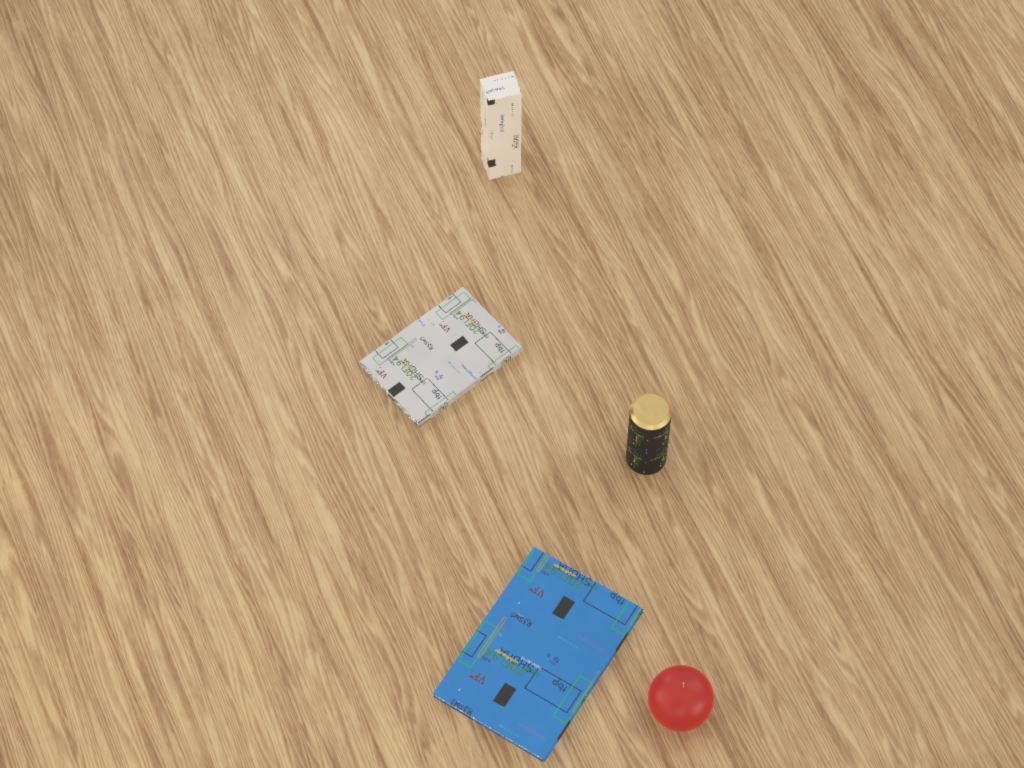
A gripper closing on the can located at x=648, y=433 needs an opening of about 0.05 metres.
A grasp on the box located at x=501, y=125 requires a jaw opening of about 0.06 metres.
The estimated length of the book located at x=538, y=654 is 0.24 metres.
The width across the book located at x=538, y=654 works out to 0.16 metres.
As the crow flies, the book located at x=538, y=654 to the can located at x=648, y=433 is 0.31 metres.
